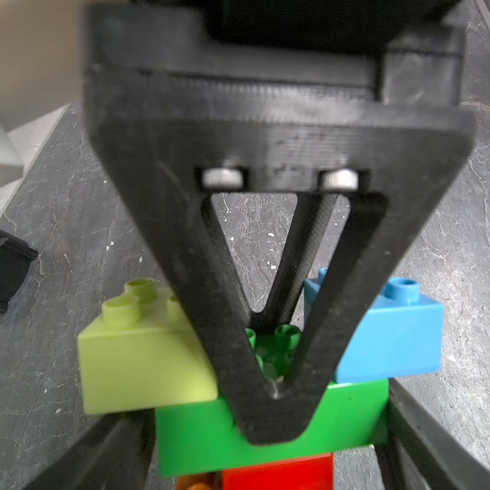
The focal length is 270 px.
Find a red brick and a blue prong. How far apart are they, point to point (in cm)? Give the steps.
Red brick: pixel (279, 472), depth ≈ 7.5 cm
Blue prong: pixel (389, 335), depth ≈ 7.4 cm
Offset in the image plane ≈ 4.6 cm
Depth offset = 7.5 - 7.4 = 0.1 cm
Total distance = √(offset in the image plane² + depth offset²) = √(4.6² + 0.1²) = 4.6 cm
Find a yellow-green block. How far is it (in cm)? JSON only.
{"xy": [144, 356], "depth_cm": 6.5}
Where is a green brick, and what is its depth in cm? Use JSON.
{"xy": [350, 411], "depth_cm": 7.6}
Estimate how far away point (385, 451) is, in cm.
8.2
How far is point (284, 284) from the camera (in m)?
0.106
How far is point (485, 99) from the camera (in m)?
0.343
